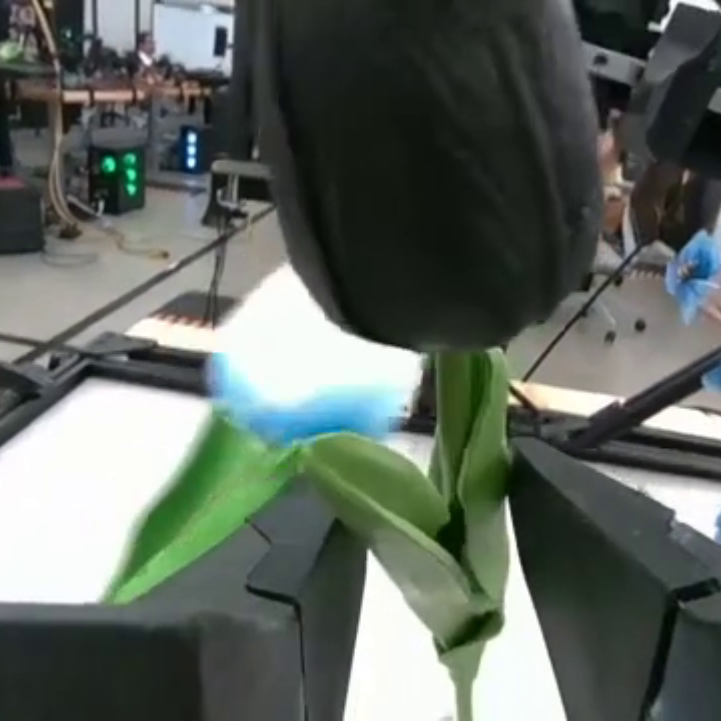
Query: Which is further off, the bloom near x=695, y=267 or the black tulip bud near x=427, y=119?
Options: the black tulip bud | the bloom
Result: the bloom
Query: Determine the physical width of the bloom near x=695, y=267.
Options: 25 mm | 37 mm
Result: 25 mm
